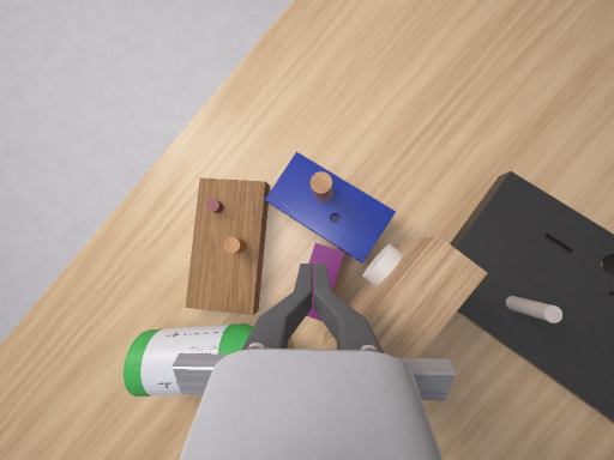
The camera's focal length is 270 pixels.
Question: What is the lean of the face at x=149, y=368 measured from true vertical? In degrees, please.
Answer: 82°.

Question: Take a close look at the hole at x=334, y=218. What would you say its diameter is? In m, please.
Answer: 0.009 meters.

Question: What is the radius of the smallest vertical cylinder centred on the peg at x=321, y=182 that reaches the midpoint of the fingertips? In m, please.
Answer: 0.062 meters.

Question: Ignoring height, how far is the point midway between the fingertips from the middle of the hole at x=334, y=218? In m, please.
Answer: 0.042 meters.

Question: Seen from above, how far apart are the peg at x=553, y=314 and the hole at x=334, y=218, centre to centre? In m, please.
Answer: 0.161 meters.

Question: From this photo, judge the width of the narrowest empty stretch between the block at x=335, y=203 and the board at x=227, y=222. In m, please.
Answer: 0.005 meters.

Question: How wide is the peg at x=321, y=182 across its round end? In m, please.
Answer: 0.016 meters.

